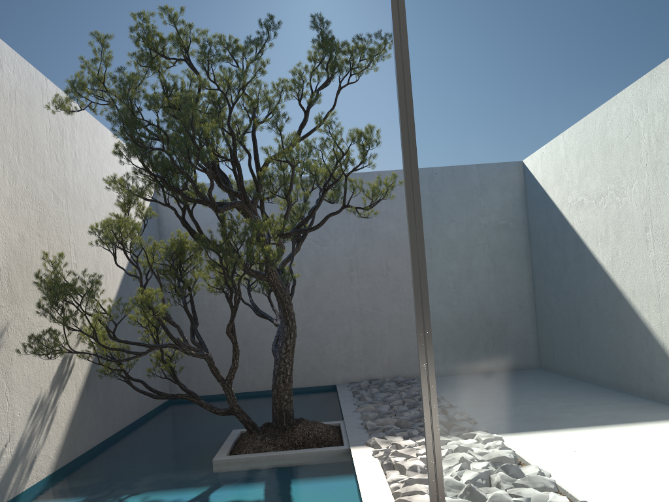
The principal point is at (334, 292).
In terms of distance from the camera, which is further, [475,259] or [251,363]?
[251,363]

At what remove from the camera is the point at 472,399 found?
5.60ft

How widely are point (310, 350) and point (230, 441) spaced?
2886 mm

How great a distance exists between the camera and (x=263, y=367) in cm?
752

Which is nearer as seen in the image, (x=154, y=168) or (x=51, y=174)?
(x=154, y=168)

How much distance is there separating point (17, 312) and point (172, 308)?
368 centimetres

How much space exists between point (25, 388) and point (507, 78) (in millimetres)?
3584

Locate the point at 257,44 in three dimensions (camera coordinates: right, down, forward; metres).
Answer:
(-0.56, -1.82, 4.23)

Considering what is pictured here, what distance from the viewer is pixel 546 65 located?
1736 mm

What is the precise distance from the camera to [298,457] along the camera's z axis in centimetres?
422

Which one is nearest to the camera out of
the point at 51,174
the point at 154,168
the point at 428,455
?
the point at 428,455

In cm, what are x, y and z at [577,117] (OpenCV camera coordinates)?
(73, -53, 174)

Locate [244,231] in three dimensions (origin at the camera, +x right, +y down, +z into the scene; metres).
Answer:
(-0.64, -0.44, 4.11)

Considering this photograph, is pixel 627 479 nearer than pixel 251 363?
Yes

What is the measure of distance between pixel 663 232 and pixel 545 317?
1.45 feet

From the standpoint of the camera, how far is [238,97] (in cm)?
388

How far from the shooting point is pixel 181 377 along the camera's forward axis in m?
7.49

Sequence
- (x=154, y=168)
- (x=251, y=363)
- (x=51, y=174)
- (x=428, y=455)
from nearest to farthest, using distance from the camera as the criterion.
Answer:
1. (x=428, y=455)
2. (x=154, y=168)
3. (x=51, y=174)
4. (x=251, y=363)

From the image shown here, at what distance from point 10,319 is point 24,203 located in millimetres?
858

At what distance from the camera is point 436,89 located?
1.73 metres

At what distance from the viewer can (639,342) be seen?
173 cm

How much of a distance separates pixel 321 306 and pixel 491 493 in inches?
233

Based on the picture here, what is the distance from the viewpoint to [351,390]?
6.90 metres
